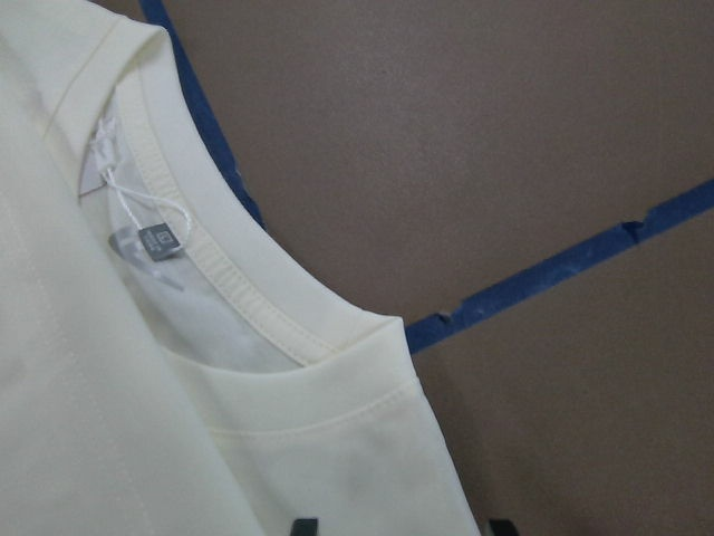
[INFO] the spot at column 29, row 392 z-depth (centimetres): 18.9
[INFO] the spot at column 682, row 115 z distance from camera (centimetres): 20.8
[INFO] less depth (the spot at column 25, row 58 vs the spot at column 85, row 418): spot at column 85, row 418
